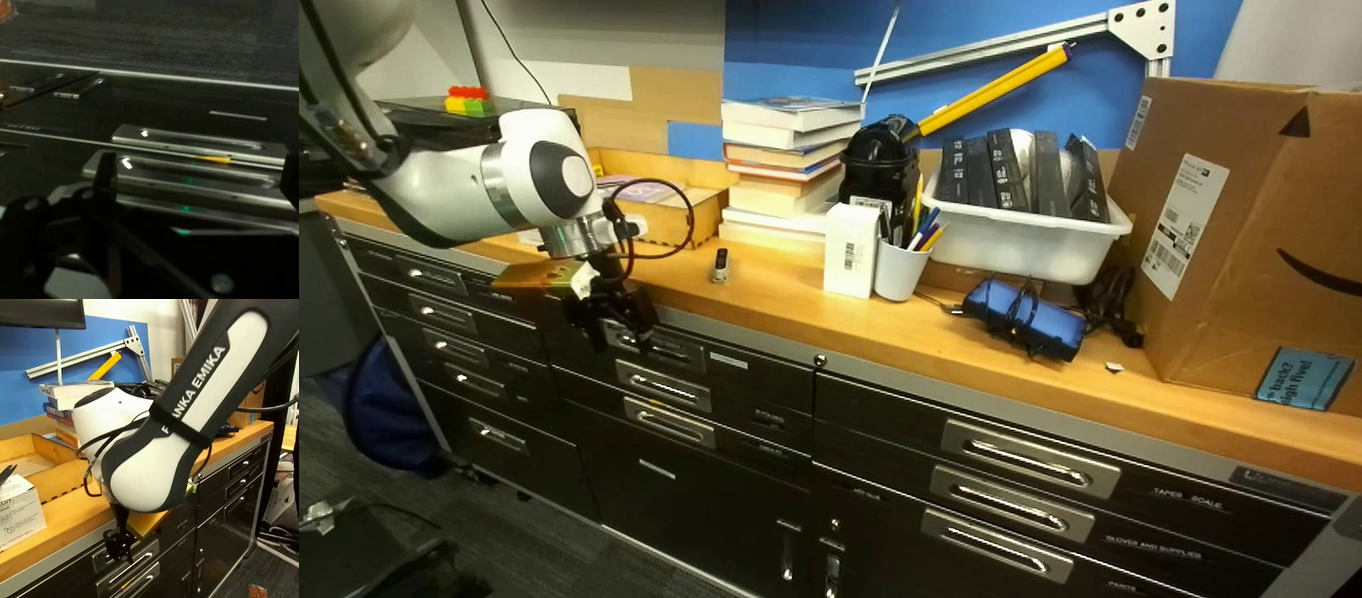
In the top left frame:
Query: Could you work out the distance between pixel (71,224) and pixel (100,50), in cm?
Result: About 93.4 cm.
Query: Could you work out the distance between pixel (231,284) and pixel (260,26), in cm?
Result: About 93.2 cm.
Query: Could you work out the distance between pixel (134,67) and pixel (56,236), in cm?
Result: About 91.0 cm.
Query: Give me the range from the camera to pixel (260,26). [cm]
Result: About 86.7 cm.
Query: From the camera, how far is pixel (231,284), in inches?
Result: About 2.7 in.
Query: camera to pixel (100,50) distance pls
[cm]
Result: About 97.0 cm.
